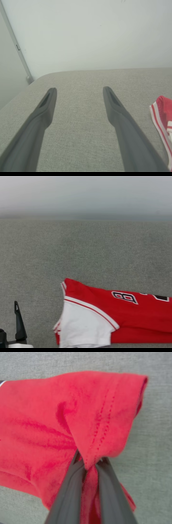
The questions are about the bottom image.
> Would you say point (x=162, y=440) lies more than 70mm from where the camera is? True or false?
true
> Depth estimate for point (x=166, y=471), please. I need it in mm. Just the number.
106
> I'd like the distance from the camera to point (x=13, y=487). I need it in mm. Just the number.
159
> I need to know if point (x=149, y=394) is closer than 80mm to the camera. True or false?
false
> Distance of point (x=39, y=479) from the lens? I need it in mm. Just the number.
138
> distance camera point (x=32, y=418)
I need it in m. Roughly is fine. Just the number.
0.14
